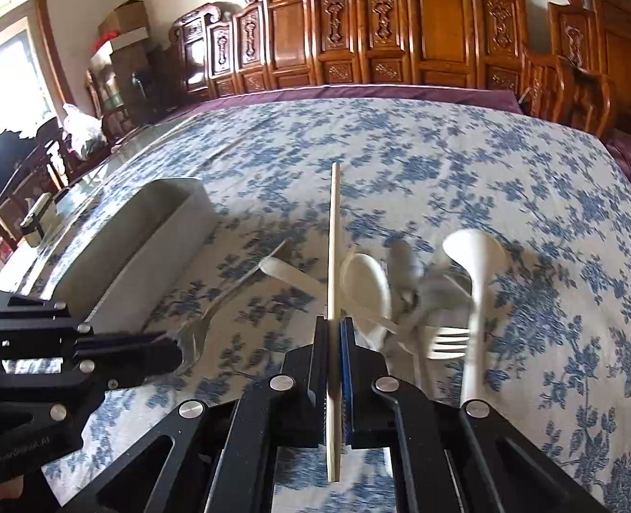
Please tell me whether point (382, 88) or point (267, 311) is farther from the camera. point (382, 88)
How big is the depth gap between point (204, 357) and point (411, 361)? Use millimeters. 32
What distance is there between point (204, 357) and point (267, 311)? Use millimeters. 63
Who's farther from the camera here, point (264, 165) or point (233, 322)? point (264, 165)
Point (211, 306) — depth? Use millimeters. 236
